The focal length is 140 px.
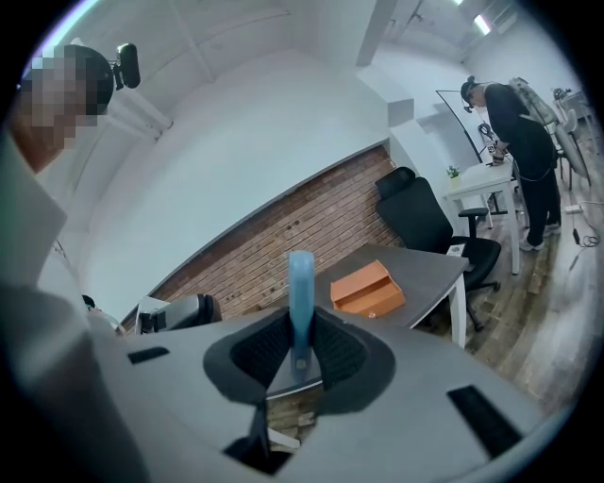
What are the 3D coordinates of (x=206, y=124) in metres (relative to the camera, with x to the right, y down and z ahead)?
(-0.836, -1.017, 0.901)

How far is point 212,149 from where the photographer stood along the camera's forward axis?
912mm

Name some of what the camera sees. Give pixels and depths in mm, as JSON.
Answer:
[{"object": "counter", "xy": [426, 274], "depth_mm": 410}]

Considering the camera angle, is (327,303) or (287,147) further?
(287,147)

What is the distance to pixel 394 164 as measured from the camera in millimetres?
1073

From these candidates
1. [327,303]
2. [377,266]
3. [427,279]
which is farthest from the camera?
[327,303]

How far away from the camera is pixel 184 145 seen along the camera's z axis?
35.53 inches

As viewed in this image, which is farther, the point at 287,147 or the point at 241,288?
the point at 241,288

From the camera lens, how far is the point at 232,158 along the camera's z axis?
0.920 m

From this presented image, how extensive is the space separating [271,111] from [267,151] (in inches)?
15.76

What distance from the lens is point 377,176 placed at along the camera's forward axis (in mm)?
1077

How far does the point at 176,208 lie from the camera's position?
3.013 ft

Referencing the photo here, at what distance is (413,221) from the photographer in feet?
2.888

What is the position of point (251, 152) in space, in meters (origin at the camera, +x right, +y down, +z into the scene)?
(-0.368, -0.645, 0.923)

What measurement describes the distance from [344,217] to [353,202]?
0.145 meters

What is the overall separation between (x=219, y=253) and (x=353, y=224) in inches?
43.83

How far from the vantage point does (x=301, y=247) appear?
3.577 feet

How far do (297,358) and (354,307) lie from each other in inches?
19.29
